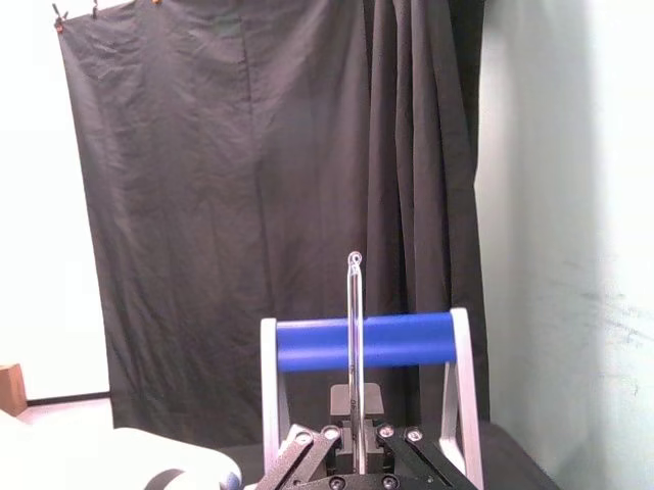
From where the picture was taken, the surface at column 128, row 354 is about 149.8 centimeters away.
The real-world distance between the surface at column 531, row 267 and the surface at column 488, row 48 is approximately 67.8 centimeters.
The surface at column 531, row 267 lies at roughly 108.8 centimeters from the camera.
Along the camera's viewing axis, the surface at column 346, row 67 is 116.2 centimeters out.
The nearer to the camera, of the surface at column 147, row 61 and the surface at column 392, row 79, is the surface at column 392, row 79.
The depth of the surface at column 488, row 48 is 121.4 centimeters.
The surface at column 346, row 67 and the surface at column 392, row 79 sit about 18.8 centimeters from each other.
